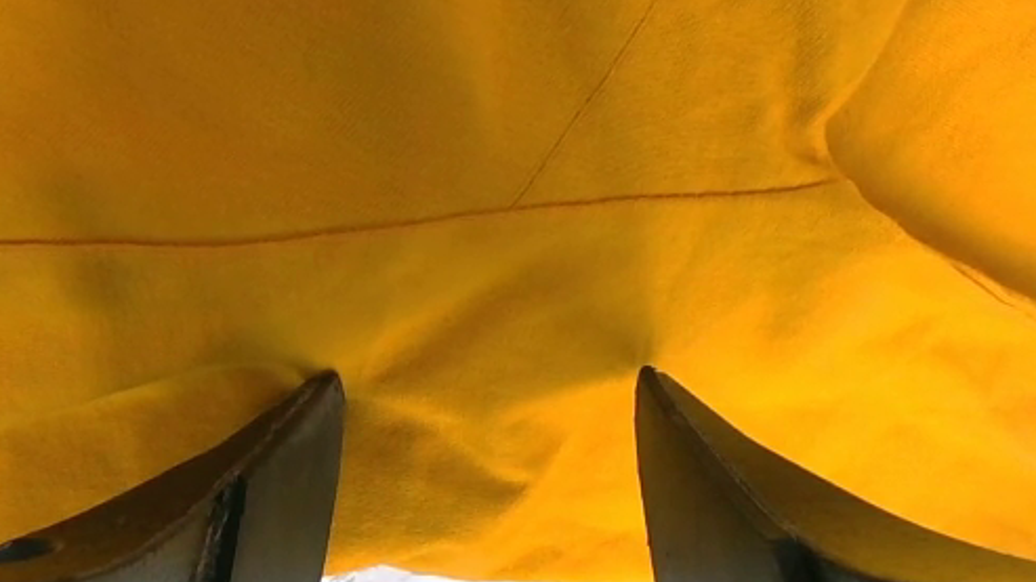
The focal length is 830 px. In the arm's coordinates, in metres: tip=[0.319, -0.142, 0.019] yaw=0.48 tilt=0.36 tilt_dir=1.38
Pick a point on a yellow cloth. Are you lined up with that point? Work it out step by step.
Yellow cloth: pixel (478, 97)
Where the gripper would land: (477, 374)
Error right in the image ~ 0.002 m
Error up in the image ~ 0.053 m
Image right, in the arm's axes = (cos(yaw), sin(yaw)) = (cos(0.48), sin(0.48)) = (0.887, 0.462)
Image up, in the arm's axes = (-sin(yaw), cos(yaw)) = (-0.462, 0.887)
Move = error right * image right + error up * image up = 0.002 * (0.887, 0.462) + 0.053 * (-0.462, 0.887) = (-0.023, 0.048) m
Goal = tip + move = (0.319, -0.142) + (-0.023, 0.048) = (0.296, -0.094) m
Length of the move = sqrt((-0.023)**2 + 0.048**2) = 0.053 m
Lined up (within 0.02 m)? 0.053 >= 0.02, so no
